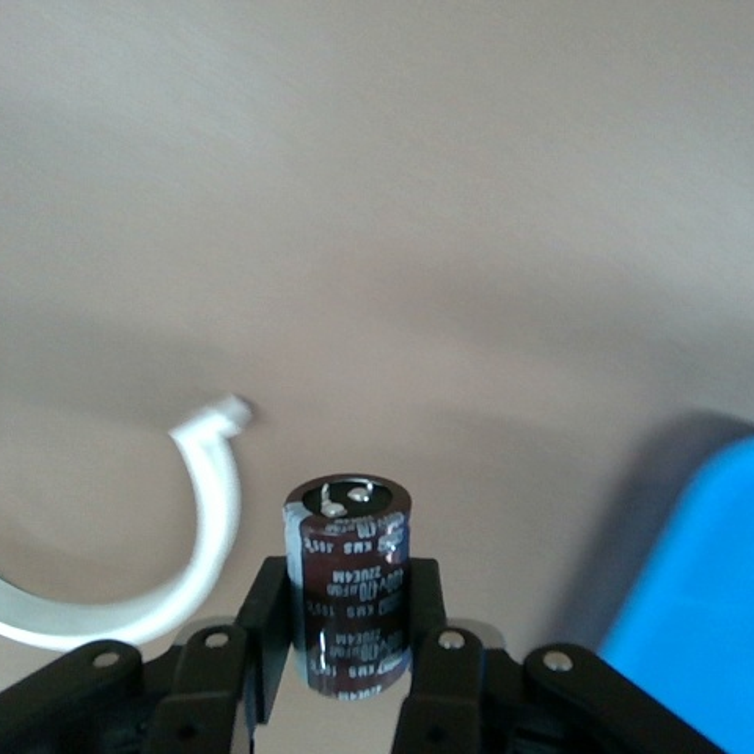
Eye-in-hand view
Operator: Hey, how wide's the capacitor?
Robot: 2.7 centimeters
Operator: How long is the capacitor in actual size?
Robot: 5.3 centimeters
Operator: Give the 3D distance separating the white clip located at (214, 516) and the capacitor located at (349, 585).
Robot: 16.8 centimeters
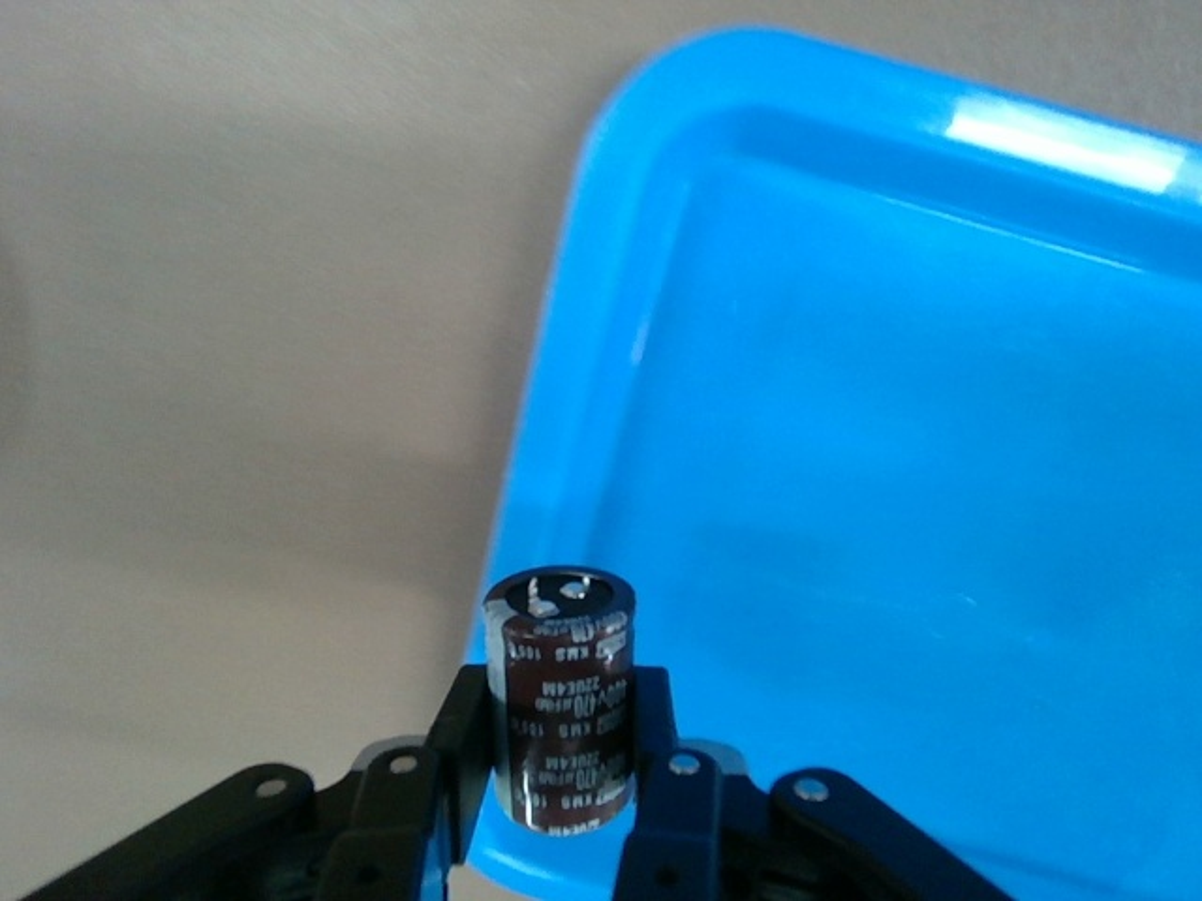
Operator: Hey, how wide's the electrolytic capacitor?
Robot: 2.7 centimeters
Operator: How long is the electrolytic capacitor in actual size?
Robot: 5.2 centimeters
